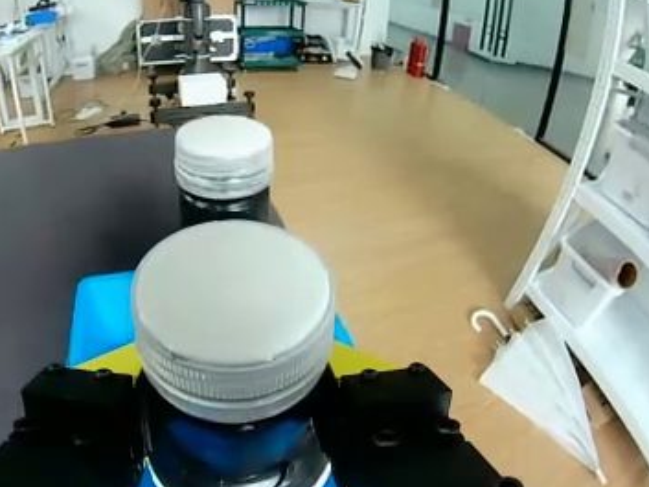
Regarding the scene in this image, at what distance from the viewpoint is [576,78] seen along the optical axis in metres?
2.44

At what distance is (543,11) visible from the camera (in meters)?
2.46

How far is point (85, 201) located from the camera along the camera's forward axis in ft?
1.37

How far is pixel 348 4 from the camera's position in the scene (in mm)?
3842

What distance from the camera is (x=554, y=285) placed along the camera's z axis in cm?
123.4

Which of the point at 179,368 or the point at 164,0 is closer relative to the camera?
the point at 179,368

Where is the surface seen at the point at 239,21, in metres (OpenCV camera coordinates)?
(-0.761, -2.162, 3.278)

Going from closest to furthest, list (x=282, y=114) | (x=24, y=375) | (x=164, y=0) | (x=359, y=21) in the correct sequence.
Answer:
(x=24, y=375), (x=282, y=114), (x=164, y=0), (x=359, y=21)

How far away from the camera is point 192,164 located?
136 millimetres

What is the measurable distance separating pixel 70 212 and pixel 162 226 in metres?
0.13

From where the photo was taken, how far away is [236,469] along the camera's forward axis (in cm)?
8.4

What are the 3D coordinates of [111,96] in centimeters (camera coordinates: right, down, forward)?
(-171.7, -119.2, 266.5)

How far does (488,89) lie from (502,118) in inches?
13.06

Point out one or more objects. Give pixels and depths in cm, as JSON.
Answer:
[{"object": "held bottle", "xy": [232, 313], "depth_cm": 6.9}]

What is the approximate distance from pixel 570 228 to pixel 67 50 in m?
4.22

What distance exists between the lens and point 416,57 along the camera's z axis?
3.86 metres

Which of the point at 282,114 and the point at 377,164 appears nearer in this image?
the point at 377,164

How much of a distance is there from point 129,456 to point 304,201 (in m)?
1.85
